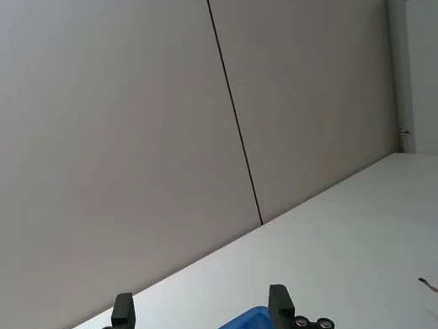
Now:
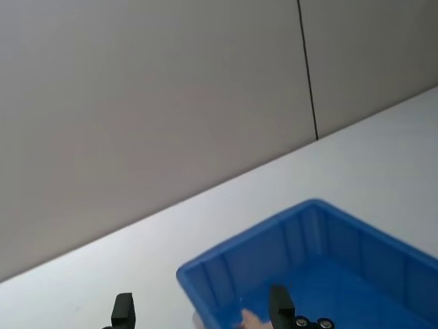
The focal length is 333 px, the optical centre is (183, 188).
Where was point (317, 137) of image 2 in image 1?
[261, 222]
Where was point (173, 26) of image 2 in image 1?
[112, 123]
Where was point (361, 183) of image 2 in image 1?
[307, 274]
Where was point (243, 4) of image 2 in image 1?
[181, 102]
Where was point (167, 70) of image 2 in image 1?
[106, 165]
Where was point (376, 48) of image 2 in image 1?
[306, 137]
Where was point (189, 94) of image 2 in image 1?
[130, 188]
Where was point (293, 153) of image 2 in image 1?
[239, 239]
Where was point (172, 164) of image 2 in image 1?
[114, 260]
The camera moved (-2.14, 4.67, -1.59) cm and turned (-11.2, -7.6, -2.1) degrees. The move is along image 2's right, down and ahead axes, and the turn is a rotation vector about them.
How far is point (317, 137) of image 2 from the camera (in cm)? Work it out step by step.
In image 1: (261, 222)
Lens distortion: small
With the camera's turn undone = (261, 222) rotated by (11.2, 7.6, 2.1) degrees = (309, 160)
Parallax in y = 160 - 137 = 23 px
Pixels from centre = 160 - 188 = -28 px
Depth = (focal length * move down - pixels from centre * move ahead) / parallax = (333 * 4.67 - (-28) * (-1.59)) / 23 = (1555.11 - 44.52) / 23 = 1510.59 / 23 = 65.7 cm
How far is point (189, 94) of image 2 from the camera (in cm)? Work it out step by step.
In image 1: (130, 188)
Lens distortion: small
With the camera's turn undone = (130, 188) rotated by (11.2, 7.6, 2.1) degrees = (175, 121)
Parallax in y = 121 - 94 = 27 px
Pixels from centre = 121 - 188 = -67 px
Depth = (focal length * move down - pixels from centre * move ahead) / parallax = (333 * 4.67 - (-67) * (-1.59)) / 27 = (1555.11 - 106.53) / 27 = 1448.58 / 27 = 53.7 cm
